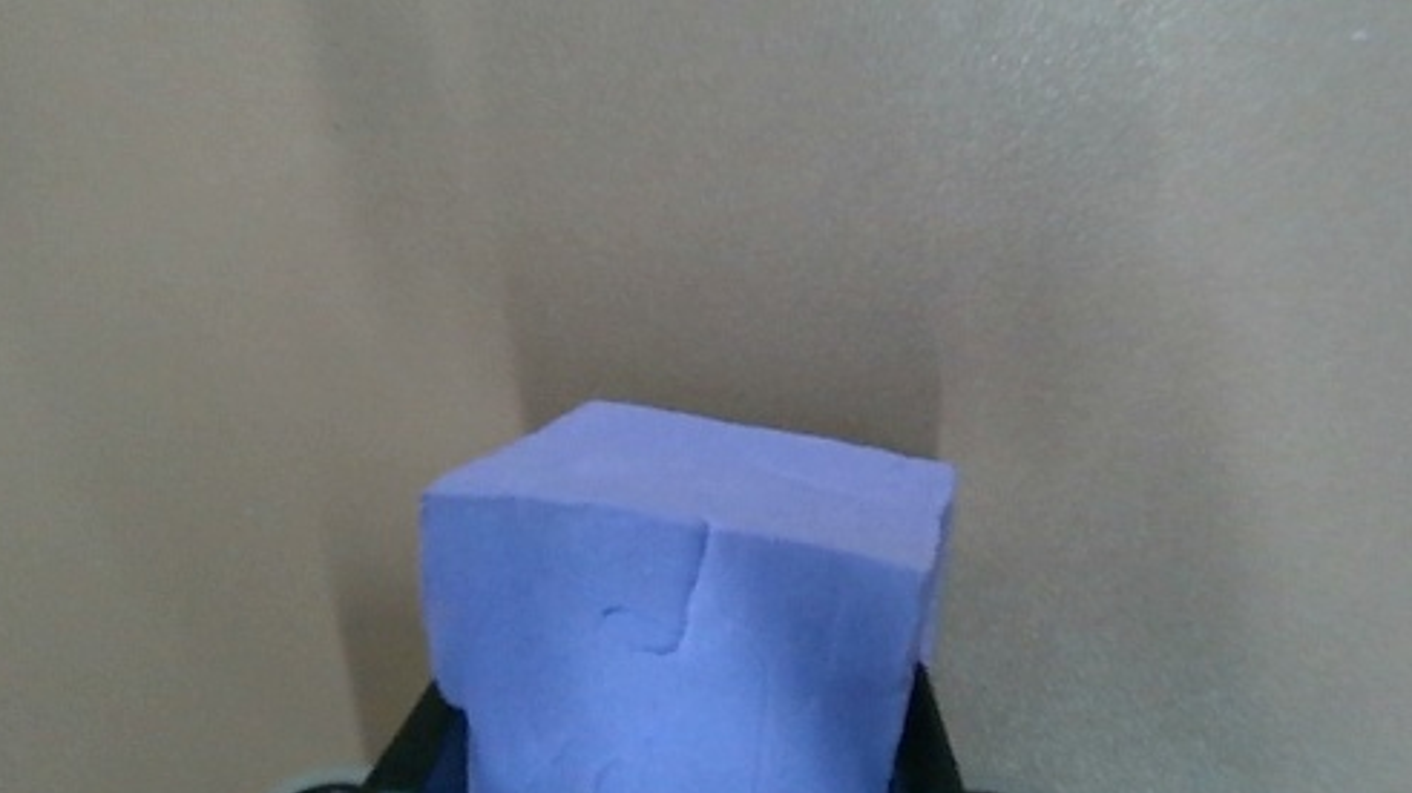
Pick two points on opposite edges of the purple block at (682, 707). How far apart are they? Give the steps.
Real span: about 5.7 cm
Edge pixels: (436, 663), (894, 745)
Span in the image = sqrt((894 - 436)^2 + (745 - 663)^2) = 465 px
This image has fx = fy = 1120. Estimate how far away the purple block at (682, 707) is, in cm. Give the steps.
Distance from the camera = focal length * real span / span in the image = 1120 * 5.7 / 465 = 13.7 cm
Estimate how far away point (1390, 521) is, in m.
0.179
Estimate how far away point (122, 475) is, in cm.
22.8
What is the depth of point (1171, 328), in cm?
18.3
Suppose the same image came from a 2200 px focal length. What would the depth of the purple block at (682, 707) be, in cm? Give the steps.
Distance from the camera = focal length * real span / span in the image = 2200 * 5.7 / 465 = 27.0 cm
